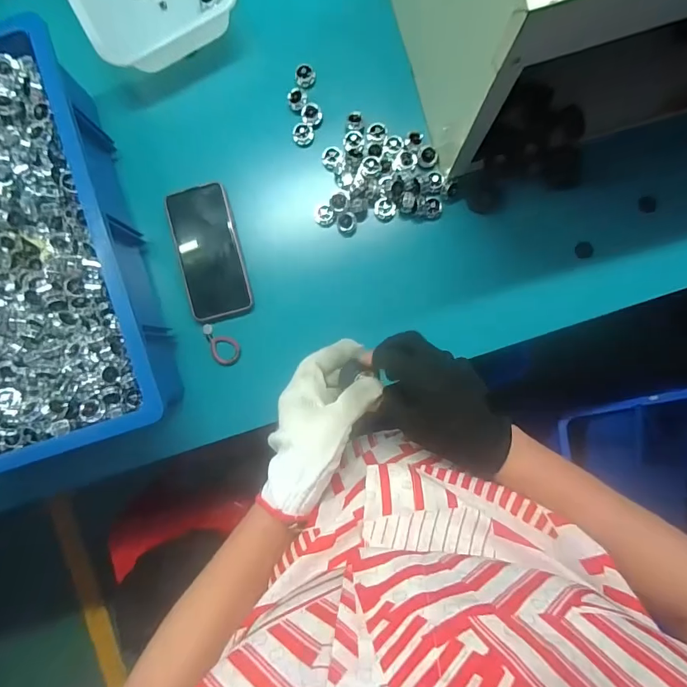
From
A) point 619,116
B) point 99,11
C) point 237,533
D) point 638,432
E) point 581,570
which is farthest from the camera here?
point 638,432

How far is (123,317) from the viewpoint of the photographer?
0.42 meters

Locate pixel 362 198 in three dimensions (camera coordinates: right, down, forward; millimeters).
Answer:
(25, -185, 527)

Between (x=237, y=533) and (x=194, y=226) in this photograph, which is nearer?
(x=237, y=533)

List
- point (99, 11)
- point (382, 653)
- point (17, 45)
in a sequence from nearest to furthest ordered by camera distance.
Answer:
point (382, 653) < point (17, 45) < point (99, 11)

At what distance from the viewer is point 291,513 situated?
1.073ft

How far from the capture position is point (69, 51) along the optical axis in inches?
21.15

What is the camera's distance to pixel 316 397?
35.6 centimetres

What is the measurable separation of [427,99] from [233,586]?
1.916ft

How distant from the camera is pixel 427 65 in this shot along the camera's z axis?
1.715 feet

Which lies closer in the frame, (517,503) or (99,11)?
(517,503)

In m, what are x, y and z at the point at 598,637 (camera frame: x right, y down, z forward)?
(0.121, 0.140, 0.196)

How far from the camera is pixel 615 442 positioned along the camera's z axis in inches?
35.96

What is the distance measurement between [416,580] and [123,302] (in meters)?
0.38

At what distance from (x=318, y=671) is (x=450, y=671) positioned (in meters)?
0.06

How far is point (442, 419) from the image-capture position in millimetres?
329

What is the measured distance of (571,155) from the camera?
20.01 inches

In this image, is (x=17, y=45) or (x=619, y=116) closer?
(x=17, y=45)

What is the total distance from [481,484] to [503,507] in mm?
23

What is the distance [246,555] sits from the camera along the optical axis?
0.33 metres

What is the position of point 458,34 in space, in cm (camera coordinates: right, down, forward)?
(13.6, -36.6, 48.8)

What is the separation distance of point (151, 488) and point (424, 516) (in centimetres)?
92.6

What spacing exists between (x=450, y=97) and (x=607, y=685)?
57.2 cm
